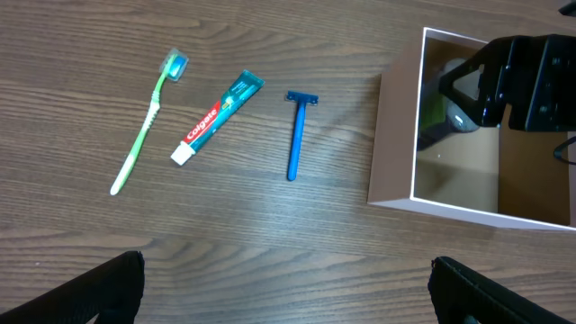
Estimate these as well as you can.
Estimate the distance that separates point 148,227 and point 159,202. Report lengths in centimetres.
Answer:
About 3.0 centimeters
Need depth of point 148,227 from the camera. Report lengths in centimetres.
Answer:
About 33.0 centimeters
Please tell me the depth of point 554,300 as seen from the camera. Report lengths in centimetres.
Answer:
About 37.9 centimeters
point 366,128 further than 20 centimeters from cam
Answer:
Yes
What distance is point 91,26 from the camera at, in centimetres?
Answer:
About 36.5 centimeters
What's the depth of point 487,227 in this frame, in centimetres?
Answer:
About 38.5 centimeters
